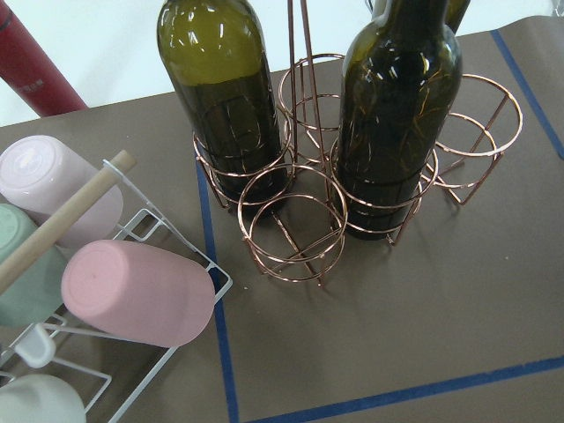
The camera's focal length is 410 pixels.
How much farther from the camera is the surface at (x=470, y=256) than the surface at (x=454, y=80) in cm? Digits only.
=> 17.7
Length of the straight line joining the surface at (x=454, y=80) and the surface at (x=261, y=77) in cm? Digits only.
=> 13.0
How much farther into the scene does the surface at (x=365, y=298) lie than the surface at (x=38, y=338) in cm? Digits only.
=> 14.7
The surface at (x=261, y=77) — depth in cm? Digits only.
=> 29.4
